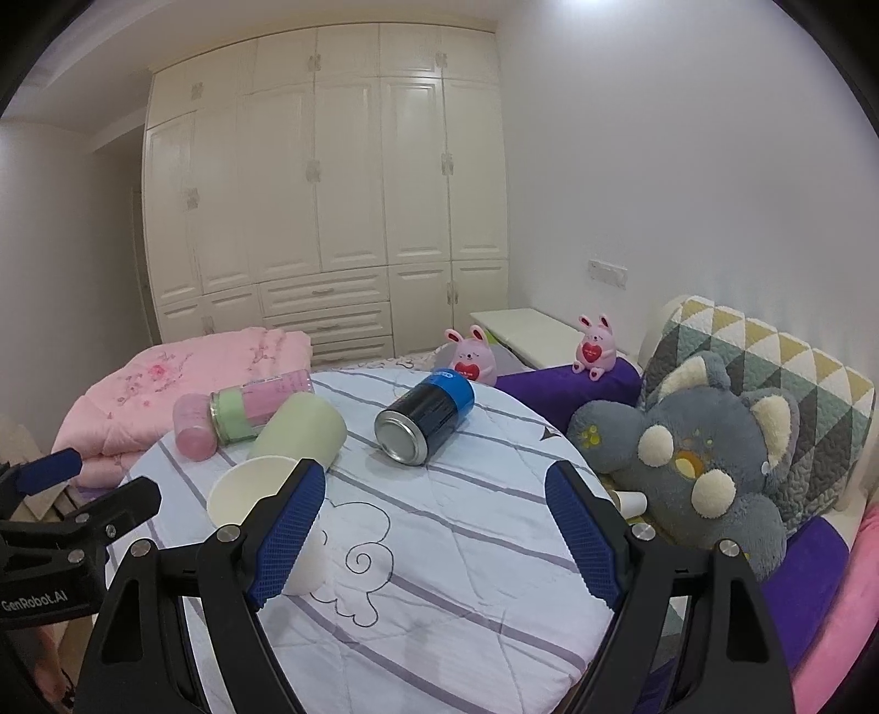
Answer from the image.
To spot the white paper cup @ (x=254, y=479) near the beginning of an edge-to-edge sweep of the photo, should the sweep begin at the left or right edge? -> left
Is it accurate to tell a viewer of this photo that the grey plush toy sits on the right side of the white paper cup? -> yes
Suppose a laser rangefinder on the camera measures both. Which reflection returns later, the grey plush toy or the white paper cup? -> the grey plush toy
